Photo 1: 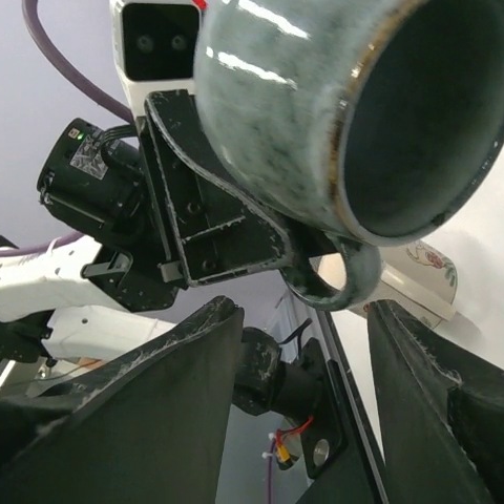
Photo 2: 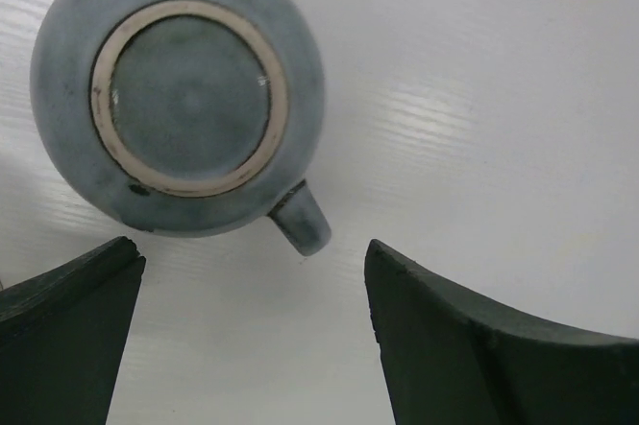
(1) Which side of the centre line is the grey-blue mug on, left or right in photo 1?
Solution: Right.
